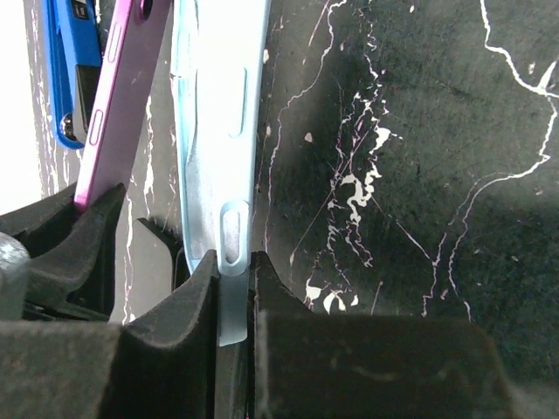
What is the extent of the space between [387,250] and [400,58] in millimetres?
72

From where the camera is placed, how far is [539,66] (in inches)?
4.31

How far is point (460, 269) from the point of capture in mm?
133

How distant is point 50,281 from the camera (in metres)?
0.122

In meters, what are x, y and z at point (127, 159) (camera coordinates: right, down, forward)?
(-0.085, -0.028, 0.207)

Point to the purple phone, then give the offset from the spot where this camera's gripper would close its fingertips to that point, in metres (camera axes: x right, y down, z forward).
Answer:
[115, 96], offset (-0.064, -0.075, 0.032)

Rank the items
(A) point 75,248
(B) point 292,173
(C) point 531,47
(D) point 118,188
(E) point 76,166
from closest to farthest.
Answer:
(C) point 531,47 → (A) point 75,248 → (B) point 292,173 → (D) point 118,188 → (E) point 76,166

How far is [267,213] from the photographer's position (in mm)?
200

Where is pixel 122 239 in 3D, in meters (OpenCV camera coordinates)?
(-0.150, 0.029, 0.354)

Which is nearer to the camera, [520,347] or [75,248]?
[520,347]

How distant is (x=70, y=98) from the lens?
338mm

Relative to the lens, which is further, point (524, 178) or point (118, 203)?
point (118, 203)

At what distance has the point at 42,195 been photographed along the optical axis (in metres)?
0.578

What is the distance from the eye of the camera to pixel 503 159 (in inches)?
4.69

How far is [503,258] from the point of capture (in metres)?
0.123

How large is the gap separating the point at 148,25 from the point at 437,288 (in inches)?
6.89

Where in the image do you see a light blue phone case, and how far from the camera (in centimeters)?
[218,122], 10.5 centimeters

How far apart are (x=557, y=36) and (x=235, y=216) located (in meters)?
0.100

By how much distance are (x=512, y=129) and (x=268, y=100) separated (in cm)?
10.7
